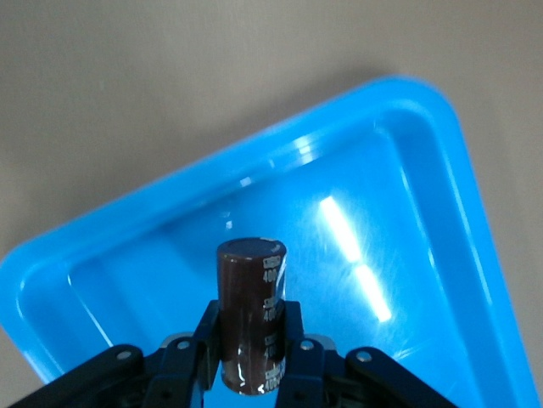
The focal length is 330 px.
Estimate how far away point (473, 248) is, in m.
0.184
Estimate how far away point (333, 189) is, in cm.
19.8
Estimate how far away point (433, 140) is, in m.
0.171
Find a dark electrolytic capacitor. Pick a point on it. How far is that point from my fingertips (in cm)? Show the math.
Where the fingertips would meet: at (253, 332), depth ≈ 16.4 cm
Dark electrolytic capacitor: at (251, 263), depth ≈ 12.4 cm
Ahead = object depth − fingertip depth = 12.4 − 16.4 = -4.0 cm
Right of the fingertips ≈ 0.2 cm
Down from the fingertips ≈ -4.1 cm
Total distance = √(ahead² + right² + down²) = √((-4.0)² + 0.2² + (-4.1)²) = 5.7 cm
